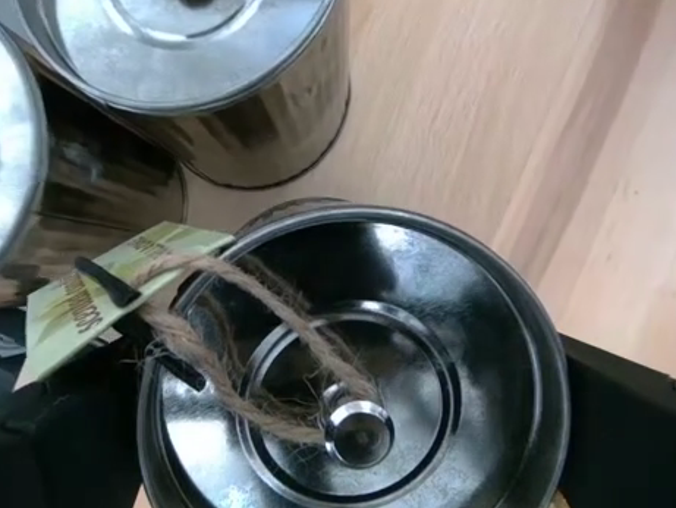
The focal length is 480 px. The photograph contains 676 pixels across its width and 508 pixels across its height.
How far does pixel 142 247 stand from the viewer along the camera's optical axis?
3.60 inches

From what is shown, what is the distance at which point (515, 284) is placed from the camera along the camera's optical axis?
85mm

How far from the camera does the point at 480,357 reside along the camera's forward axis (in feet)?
0.299

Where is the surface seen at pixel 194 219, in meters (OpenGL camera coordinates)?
(-0.057, 0.014, -0.185)

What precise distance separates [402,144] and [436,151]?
0.043 ft

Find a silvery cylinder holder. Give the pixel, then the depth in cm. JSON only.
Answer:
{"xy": [349, 367], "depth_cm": 8.2}

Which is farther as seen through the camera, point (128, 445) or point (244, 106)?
point (244, 106)

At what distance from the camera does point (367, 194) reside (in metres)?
0.184

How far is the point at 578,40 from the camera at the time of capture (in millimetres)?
185

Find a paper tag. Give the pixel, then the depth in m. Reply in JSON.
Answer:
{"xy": [91, 311], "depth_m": 0.076}

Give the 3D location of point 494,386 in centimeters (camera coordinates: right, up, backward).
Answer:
(2.9, -2.5, -9.1)

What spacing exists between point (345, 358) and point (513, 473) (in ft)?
0.127

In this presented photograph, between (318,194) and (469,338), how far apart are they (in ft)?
0.348

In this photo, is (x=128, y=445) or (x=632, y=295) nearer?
(x=128, y=445)

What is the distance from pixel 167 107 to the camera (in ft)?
0.311

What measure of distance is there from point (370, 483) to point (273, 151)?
0.094 meters

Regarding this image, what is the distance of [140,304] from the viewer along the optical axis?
0.073 m

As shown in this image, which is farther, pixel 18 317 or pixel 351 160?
pixel 351 160

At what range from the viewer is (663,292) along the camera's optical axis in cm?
32.4
